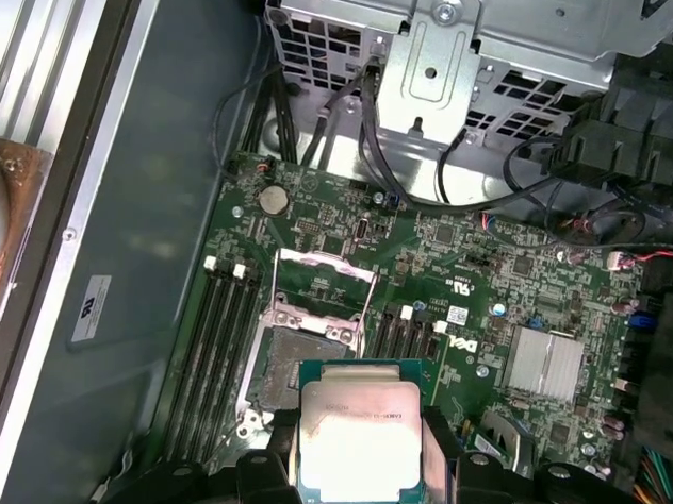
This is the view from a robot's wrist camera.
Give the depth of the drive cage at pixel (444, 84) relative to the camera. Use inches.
About 8.8 in

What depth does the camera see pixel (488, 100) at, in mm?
About 271 mm

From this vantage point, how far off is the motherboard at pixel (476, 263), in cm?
About 29.7 cm

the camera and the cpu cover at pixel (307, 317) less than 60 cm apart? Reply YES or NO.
YES

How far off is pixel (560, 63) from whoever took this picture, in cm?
About 22.7 cm

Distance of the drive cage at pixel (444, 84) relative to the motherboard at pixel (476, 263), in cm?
About 12.8 cm

